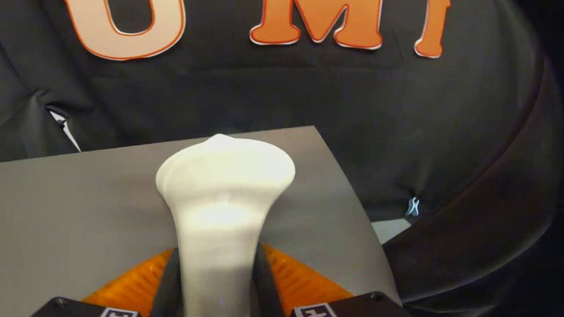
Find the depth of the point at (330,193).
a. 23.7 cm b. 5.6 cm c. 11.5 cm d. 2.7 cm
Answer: a
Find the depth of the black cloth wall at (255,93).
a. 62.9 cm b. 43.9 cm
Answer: a
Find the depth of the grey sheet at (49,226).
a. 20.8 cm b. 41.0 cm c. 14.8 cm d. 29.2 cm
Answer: c
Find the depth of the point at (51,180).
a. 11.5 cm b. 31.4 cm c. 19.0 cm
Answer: c
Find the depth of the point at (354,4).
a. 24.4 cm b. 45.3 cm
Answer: b
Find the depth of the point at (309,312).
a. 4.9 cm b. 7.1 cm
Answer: b
